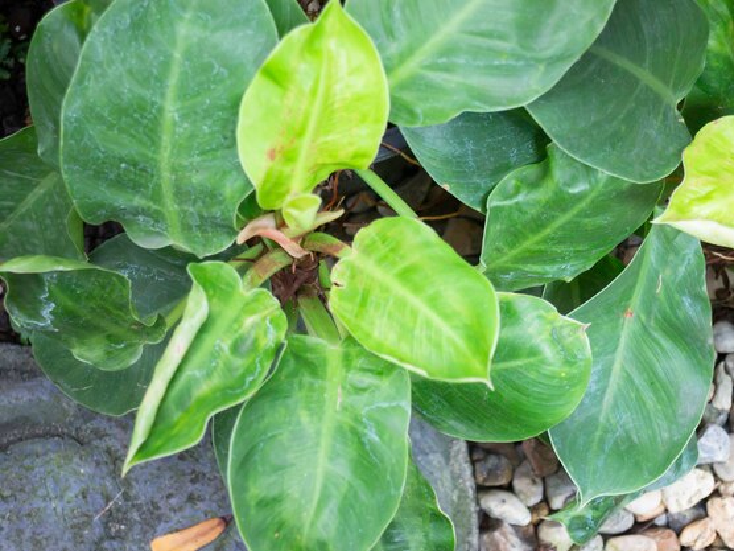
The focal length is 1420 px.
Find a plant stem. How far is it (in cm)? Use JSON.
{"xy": [386, 193], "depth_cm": 94.9}
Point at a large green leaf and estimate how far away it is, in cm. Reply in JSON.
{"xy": [640, 369], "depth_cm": 96.5}
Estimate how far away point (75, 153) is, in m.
0.821
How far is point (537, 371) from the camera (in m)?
0.893
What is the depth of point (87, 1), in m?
0.832
